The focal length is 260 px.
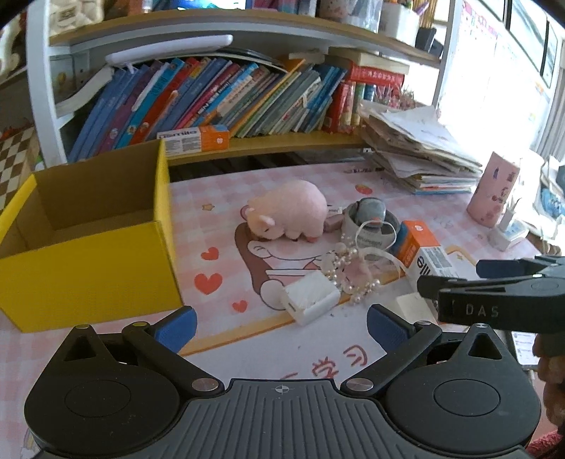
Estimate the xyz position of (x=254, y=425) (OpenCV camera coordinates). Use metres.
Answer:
(-0.006, 0.039, 0.047)

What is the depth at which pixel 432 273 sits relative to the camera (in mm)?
280

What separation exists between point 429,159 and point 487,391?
593 mm

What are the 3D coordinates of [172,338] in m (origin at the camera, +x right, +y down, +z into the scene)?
(-0.050, 0.042, 0.106)

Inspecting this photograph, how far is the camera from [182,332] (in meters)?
0.116

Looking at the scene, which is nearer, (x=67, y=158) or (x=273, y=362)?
(x=273, y=362)

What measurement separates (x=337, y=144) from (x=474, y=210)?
36.6cm

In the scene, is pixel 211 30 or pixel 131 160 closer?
pixel 131 160

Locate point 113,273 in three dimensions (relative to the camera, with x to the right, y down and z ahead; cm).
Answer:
(-15.2, 2.7, 20.1)

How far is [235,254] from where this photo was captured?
0.340m

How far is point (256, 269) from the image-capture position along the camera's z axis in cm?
32.4

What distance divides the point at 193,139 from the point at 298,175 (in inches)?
8.82

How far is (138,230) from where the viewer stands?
7.31 inches

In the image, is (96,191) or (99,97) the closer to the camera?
(96,191)

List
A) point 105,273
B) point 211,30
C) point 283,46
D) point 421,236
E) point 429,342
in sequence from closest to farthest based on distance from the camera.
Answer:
1. point 429,342
2. point 105,273
3. point 421,236
4. point 211,30
5. point 283,46

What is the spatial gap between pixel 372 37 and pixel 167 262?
590mm

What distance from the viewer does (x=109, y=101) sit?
380 millimetres

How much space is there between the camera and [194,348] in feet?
0.775

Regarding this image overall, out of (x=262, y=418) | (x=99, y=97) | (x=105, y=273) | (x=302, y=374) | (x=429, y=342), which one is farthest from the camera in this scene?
(x=99, y=97)

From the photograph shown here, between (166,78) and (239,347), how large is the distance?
0.492 metres

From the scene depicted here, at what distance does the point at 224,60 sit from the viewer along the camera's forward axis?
0.431m

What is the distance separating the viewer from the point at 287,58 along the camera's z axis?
53.4 centimetres

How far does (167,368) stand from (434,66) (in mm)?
862
